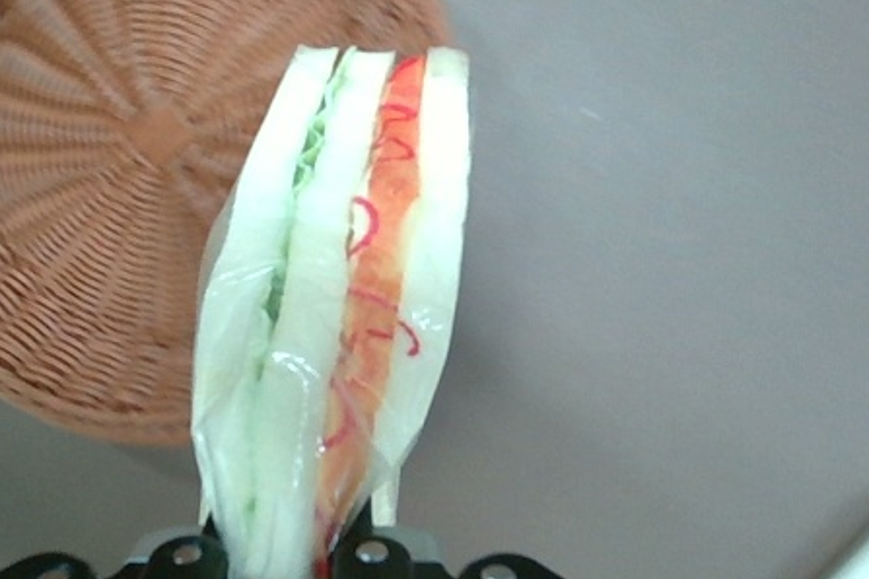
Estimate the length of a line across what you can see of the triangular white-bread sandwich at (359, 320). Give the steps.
Physical size ≈ 4.6 cm
Endpoints: (203, 300), (450, 333)
Size in pixels = √((450 - 203)² + (333 - 300)²) = 249 px
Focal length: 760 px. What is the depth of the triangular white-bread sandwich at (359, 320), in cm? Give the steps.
Distance = focal length · physical size / size in pixels = 760 · 4.6 / 249 = 14.0 cm
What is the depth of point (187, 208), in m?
0.387
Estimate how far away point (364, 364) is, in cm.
13.3
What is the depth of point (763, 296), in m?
0.372
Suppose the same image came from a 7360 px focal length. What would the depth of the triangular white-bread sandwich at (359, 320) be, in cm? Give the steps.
Distance = focal length · physical size / size in pixels = 7360 · 4.6 / 249 = 136.0 cm
